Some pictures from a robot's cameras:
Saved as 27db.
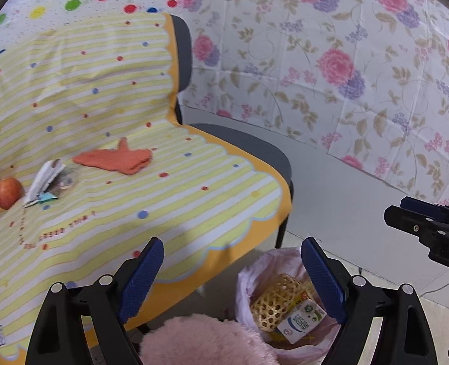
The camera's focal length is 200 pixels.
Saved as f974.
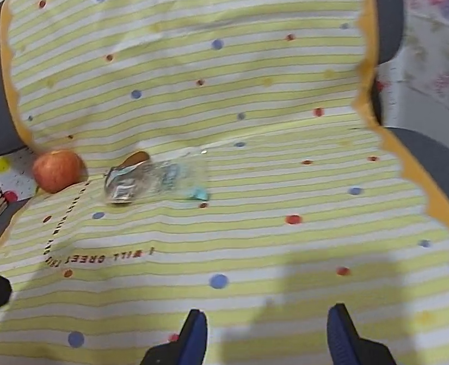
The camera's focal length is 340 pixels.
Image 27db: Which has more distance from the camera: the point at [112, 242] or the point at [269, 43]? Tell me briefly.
The point at [269, 43], I'd say.
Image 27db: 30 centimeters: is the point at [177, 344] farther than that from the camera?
No
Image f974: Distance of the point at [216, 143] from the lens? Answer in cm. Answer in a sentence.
That's 50.4 centimeters.
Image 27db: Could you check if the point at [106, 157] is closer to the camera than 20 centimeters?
No
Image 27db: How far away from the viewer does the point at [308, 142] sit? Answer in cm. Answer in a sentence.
I'd say 57.7 centimeters.
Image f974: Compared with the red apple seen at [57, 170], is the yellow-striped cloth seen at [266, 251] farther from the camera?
No
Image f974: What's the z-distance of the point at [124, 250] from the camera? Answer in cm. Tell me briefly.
Around 30.9 centimeters.
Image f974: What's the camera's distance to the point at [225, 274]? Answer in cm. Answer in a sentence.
I'd say 26.7 centimeters.
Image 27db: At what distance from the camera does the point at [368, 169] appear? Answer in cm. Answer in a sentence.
It's about 48.2 centimeters away.
